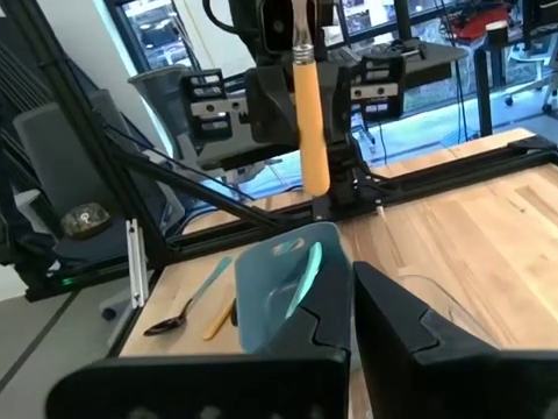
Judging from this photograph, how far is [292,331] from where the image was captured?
6.4 centimetres

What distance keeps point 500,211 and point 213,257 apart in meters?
0.493

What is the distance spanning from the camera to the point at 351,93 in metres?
0.310

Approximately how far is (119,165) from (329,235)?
371 mm

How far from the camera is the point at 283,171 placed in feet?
9.069

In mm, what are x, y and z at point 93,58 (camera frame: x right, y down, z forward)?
(-1487, -1218, 3208)

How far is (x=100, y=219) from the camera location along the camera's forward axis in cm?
191.6

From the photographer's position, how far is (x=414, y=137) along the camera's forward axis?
9.960 ft

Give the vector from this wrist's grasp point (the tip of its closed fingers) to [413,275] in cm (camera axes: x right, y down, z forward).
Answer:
(15.6, 6.9, 37.7)

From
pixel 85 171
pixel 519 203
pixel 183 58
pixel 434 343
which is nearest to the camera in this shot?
pixel 434 343

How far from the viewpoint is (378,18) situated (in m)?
3.166

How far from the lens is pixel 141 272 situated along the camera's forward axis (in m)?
0.675

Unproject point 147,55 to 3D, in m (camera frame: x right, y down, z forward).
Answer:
(-1.159, -1.368, 3.475)

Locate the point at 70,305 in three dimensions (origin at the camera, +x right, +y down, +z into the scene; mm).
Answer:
(-1303, 604, 2517)

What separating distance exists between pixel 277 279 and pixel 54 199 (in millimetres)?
1792

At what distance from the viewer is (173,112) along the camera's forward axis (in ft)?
7.438

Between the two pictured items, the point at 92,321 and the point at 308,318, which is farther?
the point at 92,321

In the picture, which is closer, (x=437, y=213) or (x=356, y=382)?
(x=356, y=382)

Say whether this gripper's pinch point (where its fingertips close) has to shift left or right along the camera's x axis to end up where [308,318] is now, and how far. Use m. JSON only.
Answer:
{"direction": "left", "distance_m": 0.018}

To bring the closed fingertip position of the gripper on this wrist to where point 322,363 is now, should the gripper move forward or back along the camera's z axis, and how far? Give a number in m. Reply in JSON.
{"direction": "back", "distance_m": 0.073}

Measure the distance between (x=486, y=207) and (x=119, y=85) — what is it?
3365 mm

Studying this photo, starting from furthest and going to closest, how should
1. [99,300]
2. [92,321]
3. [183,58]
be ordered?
[183,58]
[99,300]
[92,321]

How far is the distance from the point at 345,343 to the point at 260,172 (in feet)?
9.084

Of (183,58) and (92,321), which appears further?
(183,58)

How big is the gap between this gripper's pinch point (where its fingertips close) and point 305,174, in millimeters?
151

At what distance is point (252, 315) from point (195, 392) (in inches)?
17.99

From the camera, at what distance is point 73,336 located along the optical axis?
7.152 feet
